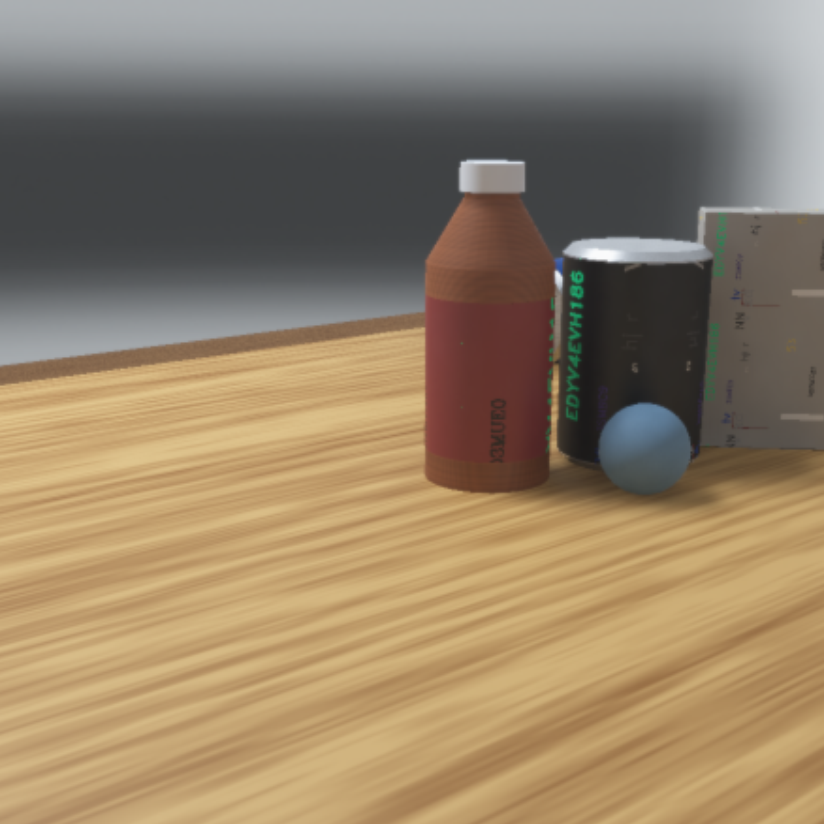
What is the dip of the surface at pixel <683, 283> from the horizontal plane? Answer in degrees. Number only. 90
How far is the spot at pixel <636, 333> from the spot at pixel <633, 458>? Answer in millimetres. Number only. 67
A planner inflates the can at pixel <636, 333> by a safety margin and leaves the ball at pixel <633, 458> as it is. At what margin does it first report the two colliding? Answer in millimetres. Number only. 5
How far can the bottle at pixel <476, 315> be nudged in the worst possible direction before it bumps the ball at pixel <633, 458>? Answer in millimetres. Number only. 26
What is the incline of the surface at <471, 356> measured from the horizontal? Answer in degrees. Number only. 90
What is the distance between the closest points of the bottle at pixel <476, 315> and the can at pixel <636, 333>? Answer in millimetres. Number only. 15
